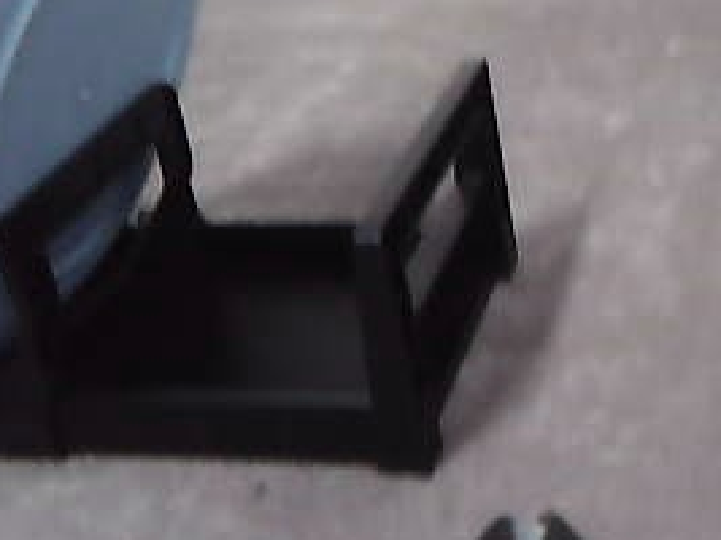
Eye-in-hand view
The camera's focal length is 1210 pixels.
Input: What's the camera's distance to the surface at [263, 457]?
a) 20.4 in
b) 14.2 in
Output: b
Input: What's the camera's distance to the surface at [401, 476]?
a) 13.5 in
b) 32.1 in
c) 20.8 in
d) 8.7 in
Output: a
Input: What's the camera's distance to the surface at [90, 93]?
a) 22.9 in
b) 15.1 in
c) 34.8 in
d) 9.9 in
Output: b
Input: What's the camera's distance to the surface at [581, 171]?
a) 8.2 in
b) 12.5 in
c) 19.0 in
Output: c
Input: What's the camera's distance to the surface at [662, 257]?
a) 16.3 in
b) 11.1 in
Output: a
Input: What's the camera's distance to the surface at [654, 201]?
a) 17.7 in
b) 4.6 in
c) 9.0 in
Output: a
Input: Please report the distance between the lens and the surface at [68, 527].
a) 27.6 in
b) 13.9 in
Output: b
